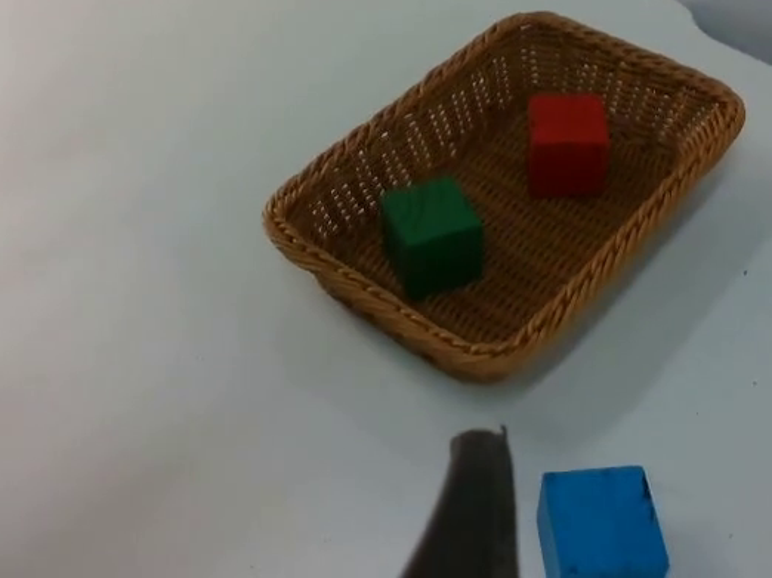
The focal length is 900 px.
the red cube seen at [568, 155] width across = 2.0 inches
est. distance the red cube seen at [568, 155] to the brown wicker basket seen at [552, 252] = 2.5 inches
